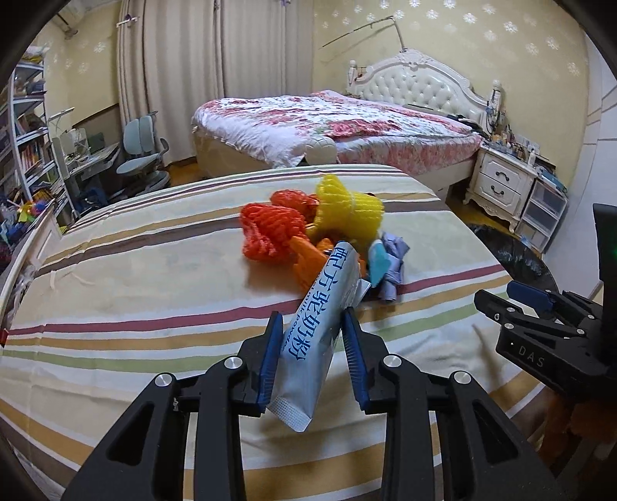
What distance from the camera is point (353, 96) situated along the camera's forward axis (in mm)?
2311

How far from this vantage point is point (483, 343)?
0.156m

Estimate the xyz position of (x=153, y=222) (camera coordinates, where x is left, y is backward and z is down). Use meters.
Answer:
(0.240, -0.297, -0.055)

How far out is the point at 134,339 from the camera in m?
0.156

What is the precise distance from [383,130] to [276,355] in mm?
991

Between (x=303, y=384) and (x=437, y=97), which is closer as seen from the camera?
(x=303, y=384)

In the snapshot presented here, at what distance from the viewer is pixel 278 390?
94 millimetres

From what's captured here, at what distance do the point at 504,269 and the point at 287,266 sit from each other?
0.270 m

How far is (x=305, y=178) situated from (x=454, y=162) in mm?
1339

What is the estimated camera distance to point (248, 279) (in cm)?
21.5

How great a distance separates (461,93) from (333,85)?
185.7 centimetres

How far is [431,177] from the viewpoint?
113.2 cm

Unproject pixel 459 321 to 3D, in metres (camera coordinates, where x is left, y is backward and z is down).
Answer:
(-0.131, -0.176, 0.055)

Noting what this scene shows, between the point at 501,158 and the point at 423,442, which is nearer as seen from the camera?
the point at 423,442

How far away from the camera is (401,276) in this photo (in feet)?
0.648

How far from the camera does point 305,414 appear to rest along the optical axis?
8.9cm

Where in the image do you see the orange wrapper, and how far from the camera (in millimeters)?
(307, 262), 182 millimeters

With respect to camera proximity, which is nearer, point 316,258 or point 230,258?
point 316,258
